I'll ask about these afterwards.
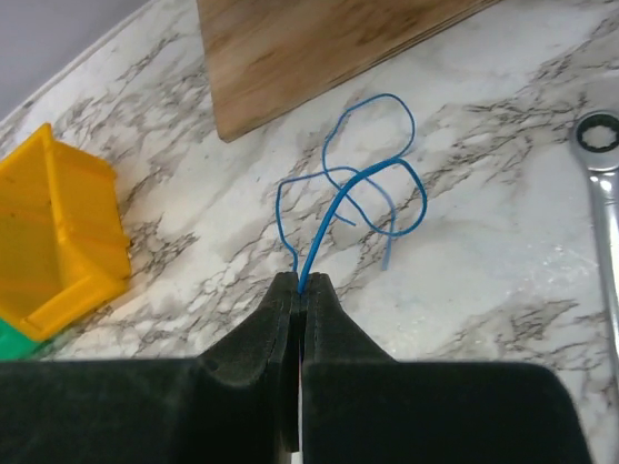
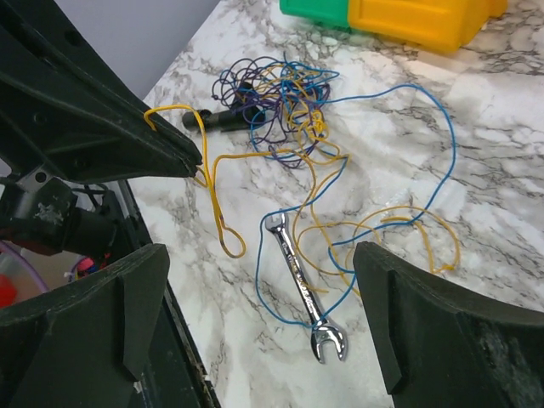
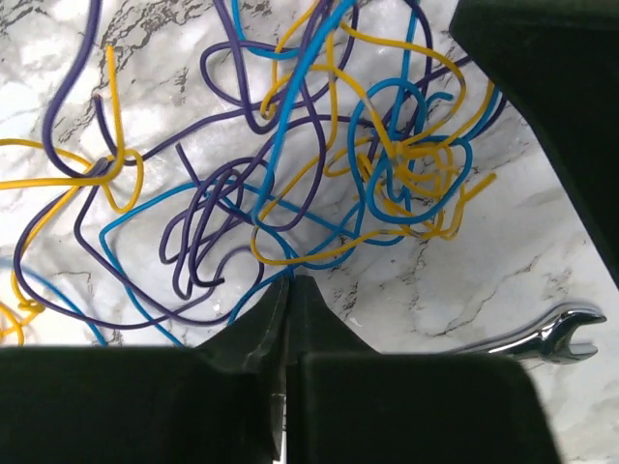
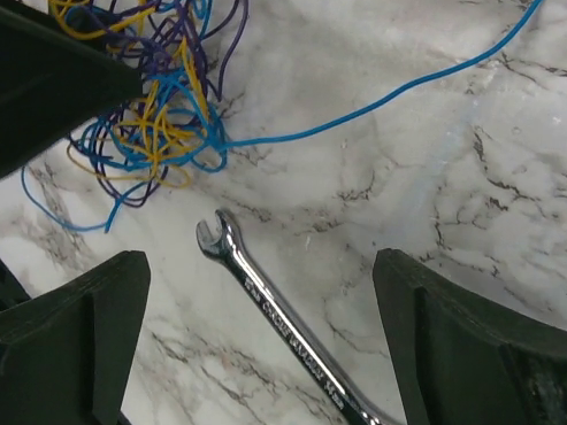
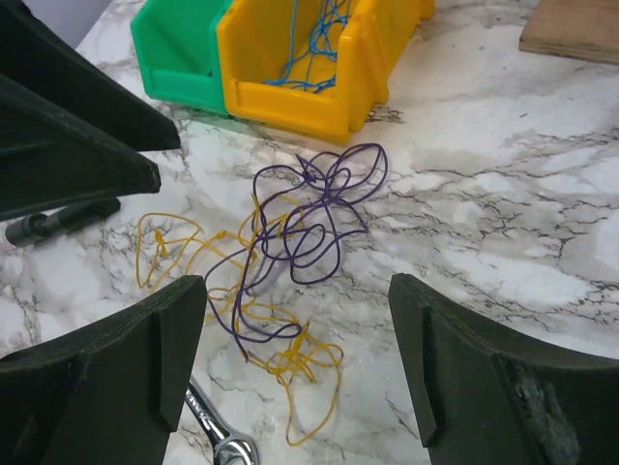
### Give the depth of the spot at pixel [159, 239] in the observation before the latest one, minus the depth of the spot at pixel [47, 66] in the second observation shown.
11 cm.

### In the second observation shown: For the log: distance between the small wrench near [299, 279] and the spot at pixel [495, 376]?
Roughly 24 cm.

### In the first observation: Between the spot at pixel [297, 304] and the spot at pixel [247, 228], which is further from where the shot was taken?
The spot at pixel [247, 228].

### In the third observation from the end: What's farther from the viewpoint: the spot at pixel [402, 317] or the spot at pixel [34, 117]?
The spot at pixel [402, 317].

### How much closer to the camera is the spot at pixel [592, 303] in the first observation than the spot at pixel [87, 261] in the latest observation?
11 cm.

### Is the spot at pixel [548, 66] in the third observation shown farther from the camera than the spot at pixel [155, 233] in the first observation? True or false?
False.

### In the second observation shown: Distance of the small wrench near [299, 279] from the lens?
Roughly 29 cm.

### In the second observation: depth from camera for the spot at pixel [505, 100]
Roughly 25 cm.

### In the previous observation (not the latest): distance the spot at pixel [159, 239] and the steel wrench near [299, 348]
Roughly 10 cm.

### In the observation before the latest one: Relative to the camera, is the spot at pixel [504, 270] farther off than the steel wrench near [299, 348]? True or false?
False.

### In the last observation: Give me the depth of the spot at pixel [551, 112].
Roughly 24 cm.

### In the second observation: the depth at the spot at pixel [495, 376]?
Roughly 6 cm.

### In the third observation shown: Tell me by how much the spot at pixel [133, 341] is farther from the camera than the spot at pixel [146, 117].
Roughly 3 cm.

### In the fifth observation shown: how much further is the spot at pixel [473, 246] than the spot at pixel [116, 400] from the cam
Roughly 15 cm.

